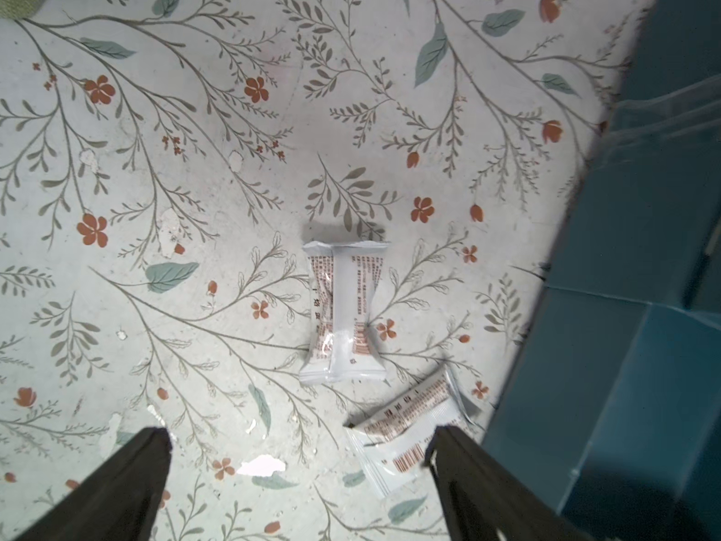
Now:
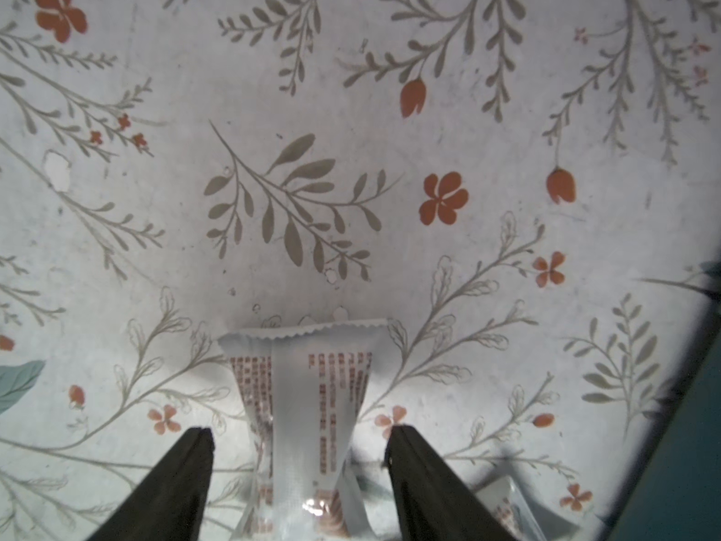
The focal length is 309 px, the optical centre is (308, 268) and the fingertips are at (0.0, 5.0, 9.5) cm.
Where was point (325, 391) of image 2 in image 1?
[360, 274]
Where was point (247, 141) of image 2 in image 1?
[333, 165]
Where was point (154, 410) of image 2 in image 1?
[255, 303]
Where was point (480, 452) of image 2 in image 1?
[431, 354]
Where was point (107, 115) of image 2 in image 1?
[268, 139]
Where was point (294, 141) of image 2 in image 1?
[355, 169]
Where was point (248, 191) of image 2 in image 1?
[330, 189]
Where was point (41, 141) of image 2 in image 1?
[231, 145]
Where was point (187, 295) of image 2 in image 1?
[288, 237]
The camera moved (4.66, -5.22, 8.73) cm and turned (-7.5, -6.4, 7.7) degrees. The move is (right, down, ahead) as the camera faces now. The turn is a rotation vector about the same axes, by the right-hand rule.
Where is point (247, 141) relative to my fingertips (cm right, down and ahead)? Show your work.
Match in image 1: (333, 165)
Lens distortion: small
Corrected for the turn = (333, 165) rotated by (7.5, 6.4, -7.7) degrees = (353, 111)
Parallax in x = 353 - 247 = 106 px
Pixels from centre = 353 - 308 = 45 px
Depth = (focal length · move right - pixels from centre · move ahead) / parallax = (309 · 4.66 - 45 · 8.73) / 106 = (1439.94 - 392.85) / 106 = 1047.09 / 106 = 9.9 cm
Right of the camera ≈ -2.0 cm
Down from the camera ≈ -3.8 cm
Offset = (right, down, depth) - fingertips = (-2.0, -3.8, 9.9) - (0.0, 5.0, 9.5) = (-2.0, -8.8, 0.4) cm
Between the fingers? no
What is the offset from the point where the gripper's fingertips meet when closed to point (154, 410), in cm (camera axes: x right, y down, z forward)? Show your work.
Match in image 1: (255, 303)
Lens distortion: small
Corrected for the turn = (255, 303) rotated by (7.5, 6.4, -7.7) degrees = (293, 267)
Parallax in y = 267 - 410 = -143 px
Pixels from centre = 267 - 268 = -1 px
Depth = (focal length · move down - pixels from centre · move ahead) / parallax = (309 · (-5.22) - (-1) · 8.73) / (-143) = (-1612.98 - (-8.73)) / (-143) = -1604.25 / (-143) = 11.2 cm
Right of the camera ≈ -5.6 cm
Down from the camera ≈ 4.8 cm
Offset = (right, down, depth) - fingertips = (-5.6, 4.8, 11.2) - (0.0, 5.0, 9.5) = (-5.6, -0.2, 1.7) cm
Between the fingers? no
